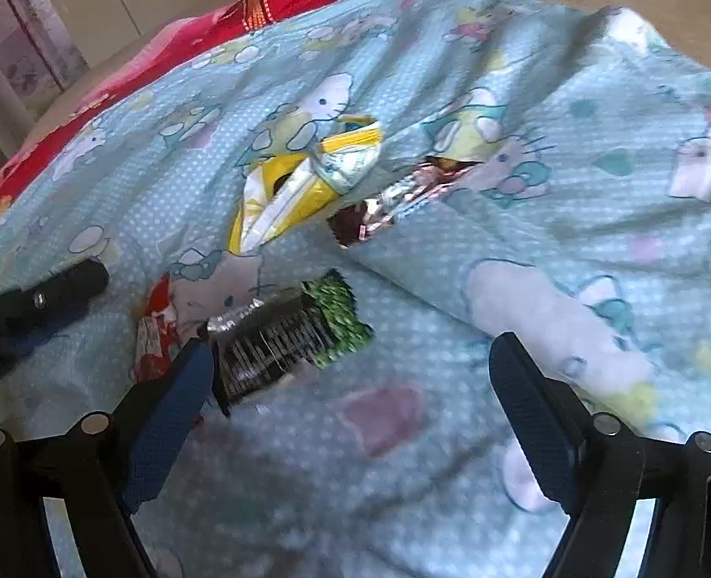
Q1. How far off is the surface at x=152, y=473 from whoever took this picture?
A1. 7.1 cm or so.

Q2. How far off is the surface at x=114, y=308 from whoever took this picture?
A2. 20.4 cm or so.

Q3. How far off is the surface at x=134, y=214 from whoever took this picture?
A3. 24.1 cm or so.

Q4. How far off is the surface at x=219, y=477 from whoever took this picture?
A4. 14.2 cm or so.

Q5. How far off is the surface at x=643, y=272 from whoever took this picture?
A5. 14.8 cm or so.

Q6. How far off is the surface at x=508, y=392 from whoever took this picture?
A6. 10.1 cm or so.

